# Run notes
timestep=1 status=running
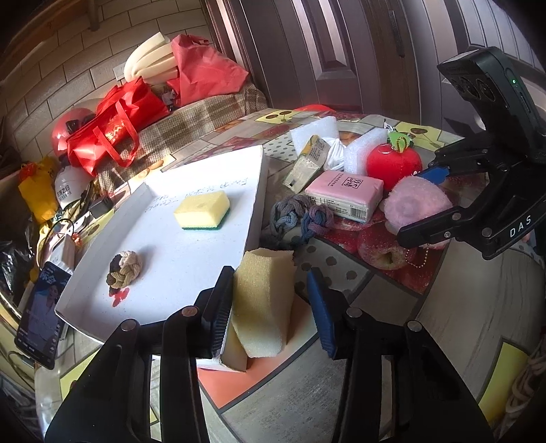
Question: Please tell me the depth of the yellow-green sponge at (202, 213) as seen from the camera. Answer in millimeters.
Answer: 237 millimeters

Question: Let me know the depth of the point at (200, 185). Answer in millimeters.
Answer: 349 millimeters

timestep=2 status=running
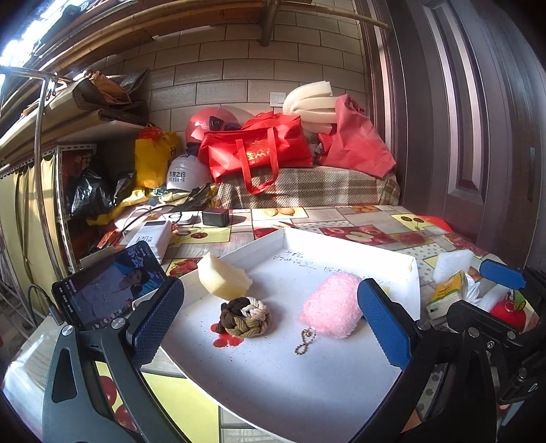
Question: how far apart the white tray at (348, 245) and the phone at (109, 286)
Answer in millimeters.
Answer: 352 millimeters

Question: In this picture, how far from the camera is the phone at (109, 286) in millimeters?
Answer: 187 millimeters

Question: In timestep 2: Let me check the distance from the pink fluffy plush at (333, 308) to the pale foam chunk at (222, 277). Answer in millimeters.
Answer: 126 millimeters

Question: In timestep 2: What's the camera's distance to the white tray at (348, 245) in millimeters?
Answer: 329 millimeters

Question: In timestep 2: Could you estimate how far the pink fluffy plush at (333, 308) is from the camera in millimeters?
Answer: 206 millimeters

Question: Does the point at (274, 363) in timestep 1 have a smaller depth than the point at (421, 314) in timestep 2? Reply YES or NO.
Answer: YES

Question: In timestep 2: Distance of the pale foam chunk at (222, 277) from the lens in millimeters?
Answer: 224 millimeters

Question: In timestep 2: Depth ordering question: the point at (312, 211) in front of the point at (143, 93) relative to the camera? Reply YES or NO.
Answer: YES

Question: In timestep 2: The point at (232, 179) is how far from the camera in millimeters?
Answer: 750 millimeters

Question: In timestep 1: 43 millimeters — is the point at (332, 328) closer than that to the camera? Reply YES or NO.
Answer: NO

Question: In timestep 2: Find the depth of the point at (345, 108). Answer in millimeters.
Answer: 685 millimeters

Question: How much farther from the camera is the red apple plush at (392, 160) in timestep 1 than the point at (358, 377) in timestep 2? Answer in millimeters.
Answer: 62 millimeters

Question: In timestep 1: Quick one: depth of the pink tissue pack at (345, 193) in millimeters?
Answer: 198 millimeters

